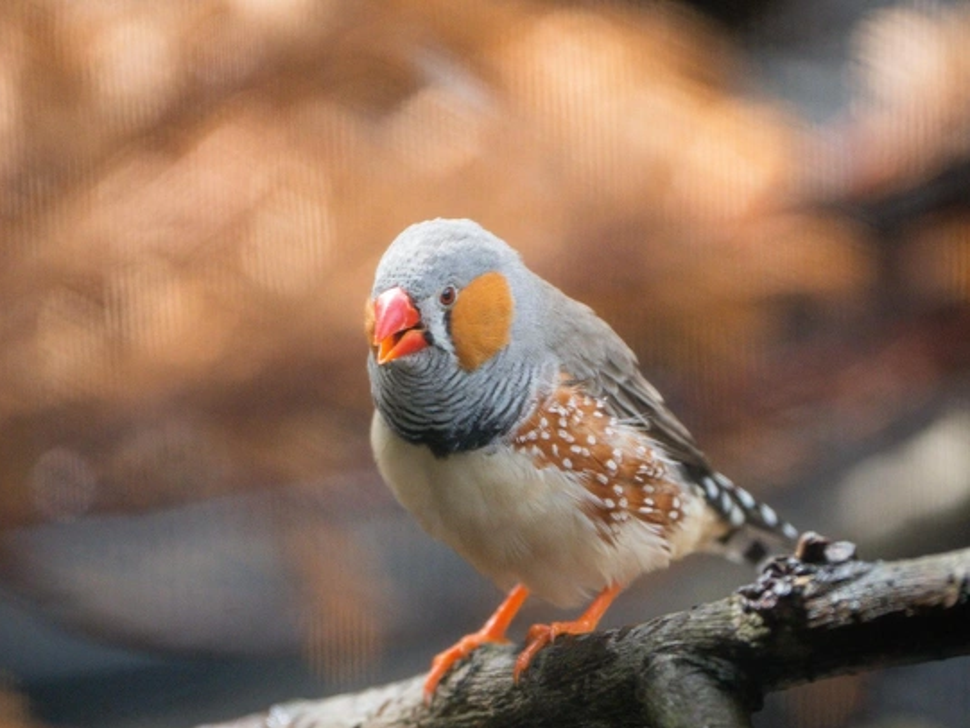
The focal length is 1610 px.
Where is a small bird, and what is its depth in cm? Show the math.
Pixel: (535, 438)
Edge pixels: (381, 262), (649, 571)
Span in pixels = sqrt((649 - 381)**2 + (571 - 262)**2) = 409 px
Real span ~ 6.2 cm
Depth = focal length * real span / span in pixels = 1610 * 6.2 / 409 = 24.4 cm
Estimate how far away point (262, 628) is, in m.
0.336
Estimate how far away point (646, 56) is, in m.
0.313
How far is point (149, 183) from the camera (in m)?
0.312
